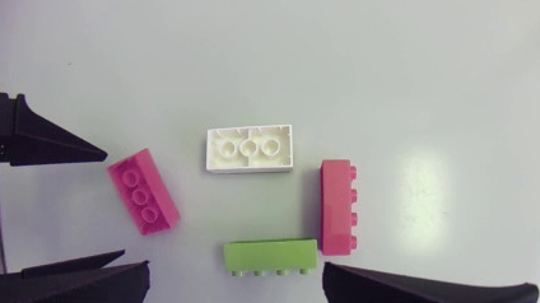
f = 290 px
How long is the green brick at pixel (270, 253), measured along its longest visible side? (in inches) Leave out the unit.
2.5
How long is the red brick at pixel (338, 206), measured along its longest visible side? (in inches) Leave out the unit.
2.5
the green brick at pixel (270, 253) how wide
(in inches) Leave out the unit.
0.8
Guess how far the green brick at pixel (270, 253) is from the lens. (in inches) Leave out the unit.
7.4
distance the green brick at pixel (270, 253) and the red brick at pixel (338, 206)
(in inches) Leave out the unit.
2.1
